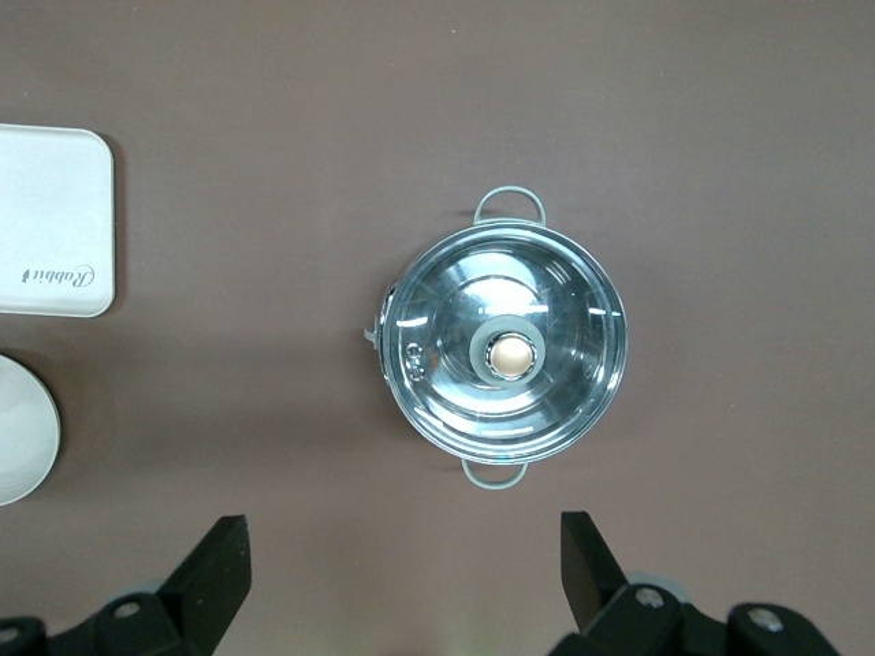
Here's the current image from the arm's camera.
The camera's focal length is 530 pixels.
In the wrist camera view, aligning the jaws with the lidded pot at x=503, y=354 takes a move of 2.7 inches right and 0.1 inches up.
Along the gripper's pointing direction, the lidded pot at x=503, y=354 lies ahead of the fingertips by 12.1 inches.
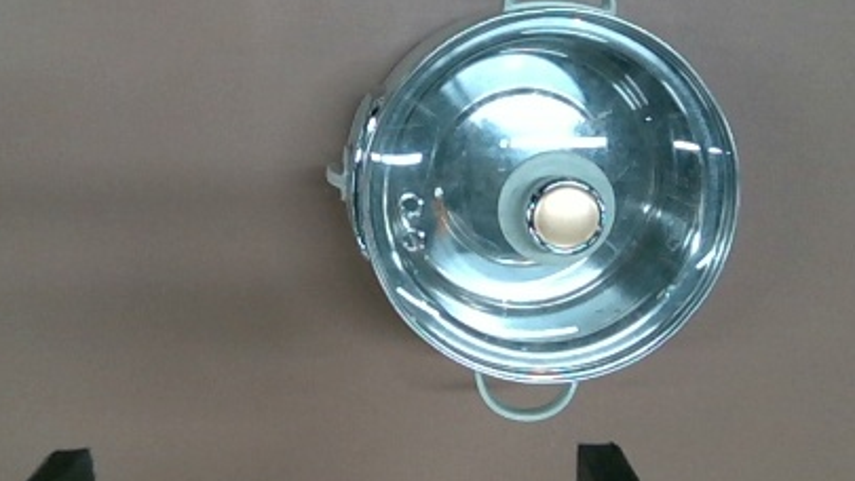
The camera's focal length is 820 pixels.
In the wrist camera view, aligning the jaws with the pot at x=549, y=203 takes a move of 4.1 inches right and 0.1 inches up.
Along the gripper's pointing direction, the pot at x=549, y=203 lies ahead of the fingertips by 12.0 inches.
